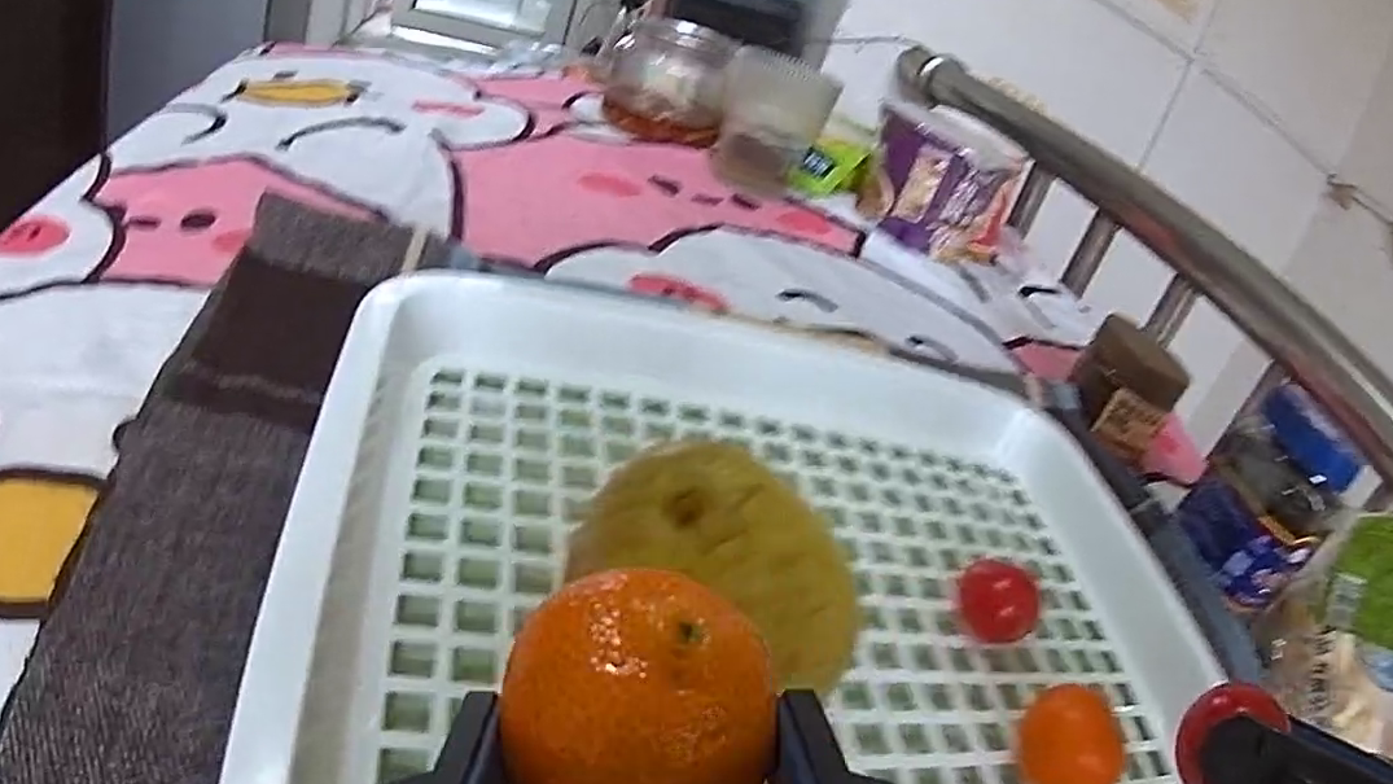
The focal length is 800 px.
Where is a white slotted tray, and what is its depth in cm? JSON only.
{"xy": [486, 402], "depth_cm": 27.8}
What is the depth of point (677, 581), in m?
0.118
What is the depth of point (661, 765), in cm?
10.0
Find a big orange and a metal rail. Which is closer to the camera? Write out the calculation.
Big orange: at (636, 705), depth ≈ 10.1 cm
Metal rail: at (1205, 261), depth ≈ 54.2 cm
Depths: 10.1 < 54.2
Closer to the camera: big orange
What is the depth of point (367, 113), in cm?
52.6
